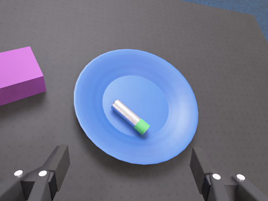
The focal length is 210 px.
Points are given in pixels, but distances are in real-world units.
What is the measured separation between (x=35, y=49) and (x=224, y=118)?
0.909 ft

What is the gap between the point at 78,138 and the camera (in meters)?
0.23

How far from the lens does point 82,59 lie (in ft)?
0.93

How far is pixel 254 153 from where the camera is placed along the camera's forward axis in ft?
0.93

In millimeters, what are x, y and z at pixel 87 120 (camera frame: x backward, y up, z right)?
(-227, -22, -51)

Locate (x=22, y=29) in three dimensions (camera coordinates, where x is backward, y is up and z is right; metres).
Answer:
(-0.280, 0.098, -0.152)

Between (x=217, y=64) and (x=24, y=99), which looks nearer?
(x=24, y=99)

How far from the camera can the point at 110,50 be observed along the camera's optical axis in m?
0.30

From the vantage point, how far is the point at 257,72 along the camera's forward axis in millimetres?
367

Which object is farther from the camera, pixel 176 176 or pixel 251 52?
pixel 251 52

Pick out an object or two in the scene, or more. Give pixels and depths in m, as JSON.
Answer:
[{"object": "plate", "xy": [145, 97], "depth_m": 0.276}, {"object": "battery", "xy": [130, 116], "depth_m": 0.241}, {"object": "block", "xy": [12, 77], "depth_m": 0.211}]

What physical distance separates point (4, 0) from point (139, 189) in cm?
31.7

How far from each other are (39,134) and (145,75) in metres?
0.15

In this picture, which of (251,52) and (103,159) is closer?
(103,159)

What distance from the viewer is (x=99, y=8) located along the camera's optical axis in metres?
0.34

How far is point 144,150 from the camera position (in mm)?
232

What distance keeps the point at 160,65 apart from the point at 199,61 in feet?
0.28

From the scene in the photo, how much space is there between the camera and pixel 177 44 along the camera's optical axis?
347mm
